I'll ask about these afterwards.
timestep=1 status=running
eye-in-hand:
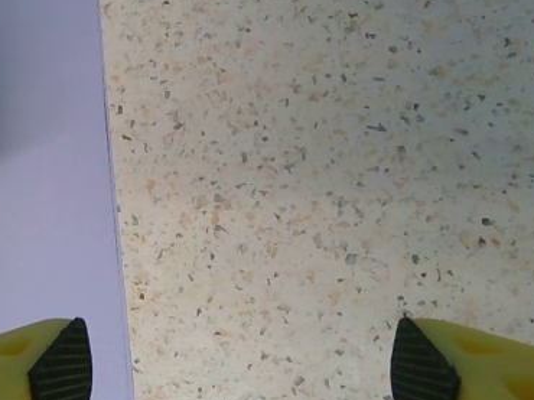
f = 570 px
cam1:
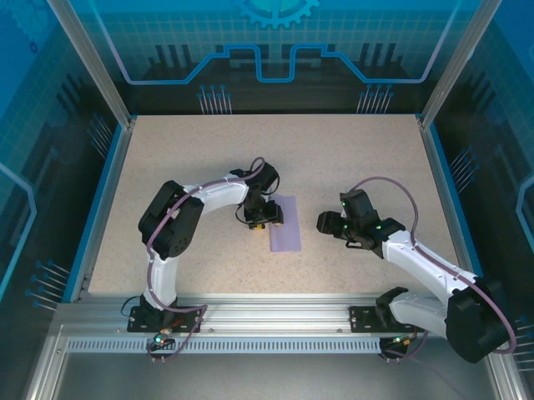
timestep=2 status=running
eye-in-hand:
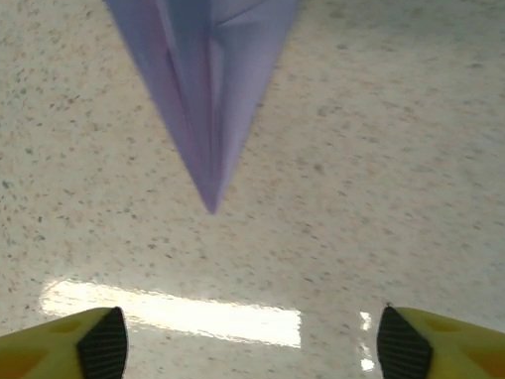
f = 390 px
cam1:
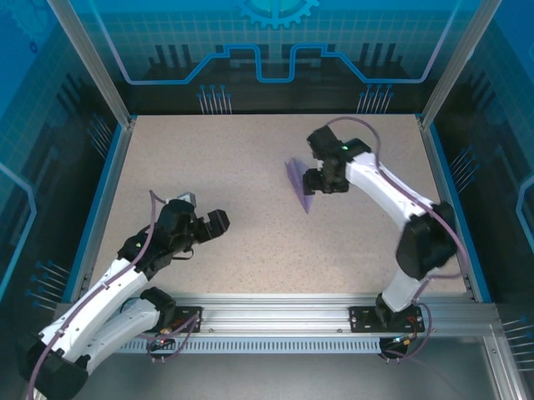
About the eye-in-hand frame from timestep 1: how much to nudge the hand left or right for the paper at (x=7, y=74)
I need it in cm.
left 9.1 centimeters

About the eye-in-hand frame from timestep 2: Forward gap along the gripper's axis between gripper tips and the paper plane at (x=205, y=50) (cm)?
around 15.9 centimeters

